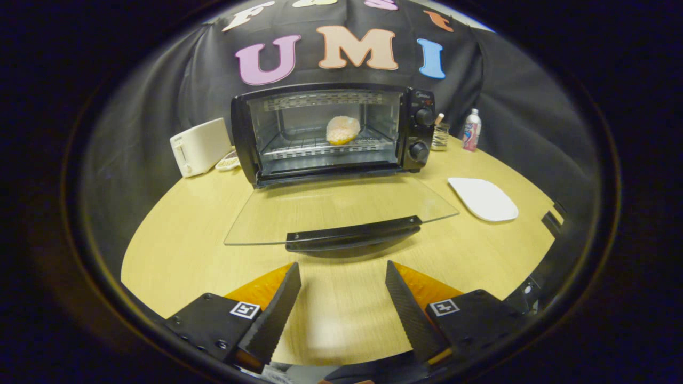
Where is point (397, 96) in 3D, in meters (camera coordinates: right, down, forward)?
(0.092, -0.203, 0.241)

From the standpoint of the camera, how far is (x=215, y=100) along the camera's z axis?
0.503m

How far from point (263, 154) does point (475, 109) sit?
72.1cm

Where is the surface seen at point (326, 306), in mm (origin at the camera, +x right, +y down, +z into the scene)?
(-17, 115, 133)

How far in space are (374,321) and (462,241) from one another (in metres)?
0.163

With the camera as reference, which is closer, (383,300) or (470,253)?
(383,300)

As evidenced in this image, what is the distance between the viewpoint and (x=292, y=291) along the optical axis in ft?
0.375

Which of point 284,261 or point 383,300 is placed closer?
point 383,300

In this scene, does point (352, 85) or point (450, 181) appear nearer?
point (352, 85)

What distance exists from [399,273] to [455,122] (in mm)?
1042

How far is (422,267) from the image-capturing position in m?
0.166

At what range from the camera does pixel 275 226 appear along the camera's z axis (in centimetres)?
23.5

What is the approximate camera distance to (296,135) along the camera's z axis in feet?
1.353

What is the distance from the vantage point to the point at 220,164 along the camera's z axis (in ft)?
1.340

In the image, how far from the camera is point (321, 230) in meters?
0.172

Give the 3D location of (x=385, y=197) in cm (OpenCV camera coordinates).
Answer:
(7.0, -0.4, 29.2)

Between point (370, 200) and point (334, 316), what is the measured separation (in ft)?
0.675

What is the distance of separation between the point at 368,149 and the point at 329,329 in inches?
12.94

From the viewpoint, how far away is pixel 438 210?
0.822ft

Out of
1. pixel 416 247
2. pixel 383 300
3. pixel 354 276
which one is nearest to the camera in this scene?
pixel 383 300

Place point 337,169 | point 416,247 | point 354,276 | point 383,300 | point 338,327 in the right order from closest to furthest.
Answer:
point 338,327 → point 383,300 → point 354,276 → point 416,247 → point 337,169

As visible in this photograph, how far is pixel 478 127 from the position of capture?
457 mm

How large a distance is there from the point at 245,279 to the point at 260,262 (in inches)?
1.24
